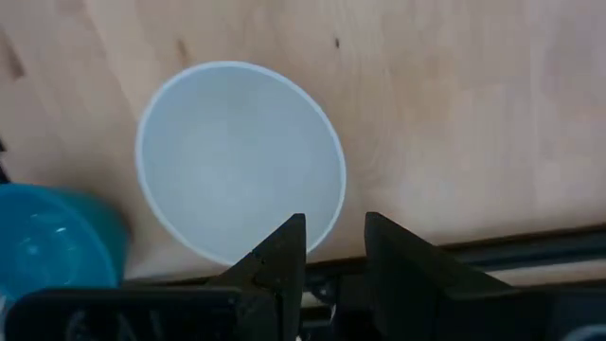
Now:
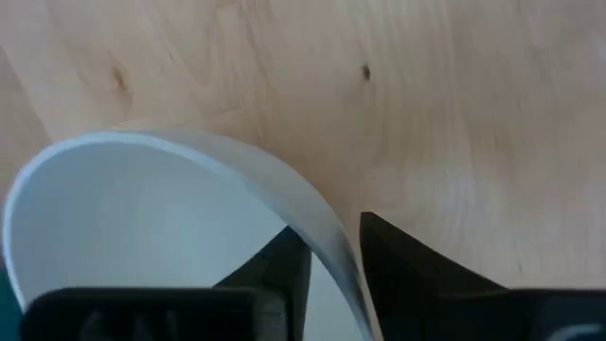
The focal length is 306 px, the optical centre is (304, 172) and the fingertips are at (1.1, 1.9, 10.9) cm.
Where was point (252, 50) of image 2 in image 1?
[272, 26]
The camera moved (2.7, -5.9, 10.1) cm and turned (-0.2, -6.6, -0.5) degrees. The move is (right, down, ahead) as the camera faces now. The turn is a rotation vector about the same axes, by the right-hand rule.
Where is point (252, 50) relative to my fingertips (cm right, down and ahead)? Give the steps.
Same point in image 1: (272, 26)
Lens distortion: small
Corrected for the turn = (272, 26) rotated by (0.2, 6.6, 0.5) degrees = (309, 25)
Shift in x = 309 - 252 = 57 px
Pixels from centre = 309 - 304 = 5 px
Depth = (focal length · move right - pixels from centre · move ahead) / shift = (306 · 2.7 - 5 · 10.1) / 57 = (826.2 - 50.5) / 57 = 775.7 / 57 = 13.6 cm
Right of the camera = (x - centre x) · depth / focal length = (252 - 304) · 13.6 / 306 = -2.3 cm
Down from the camera = (y - centre y) · depth / focal length = (50 - 172) · 13.6 / 306 = -5.4 cm
From the fingertips = (right, down, depth) - fingertips = (-2.3, -5.4, 13.6) - (1.1, 1.9, 10.9) = (-3.4, -7.3, 2.7) cm
Between the fingers? no
